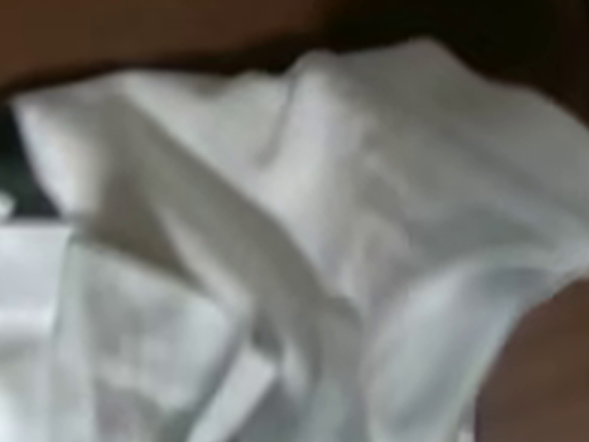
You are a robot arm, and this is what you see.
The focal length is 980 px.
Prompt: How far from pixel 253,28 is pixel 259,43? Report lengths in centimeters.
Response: 0.4

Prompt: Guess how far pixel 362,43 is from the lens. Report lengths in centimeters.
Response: 22.2

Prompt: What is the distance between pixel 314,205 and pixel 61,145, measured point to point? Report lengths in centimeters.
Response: 6.0

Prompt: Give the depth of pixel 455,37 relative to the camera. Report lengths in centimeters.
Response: 21.9

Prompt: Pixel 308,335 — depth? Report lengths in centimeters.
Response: 20.1

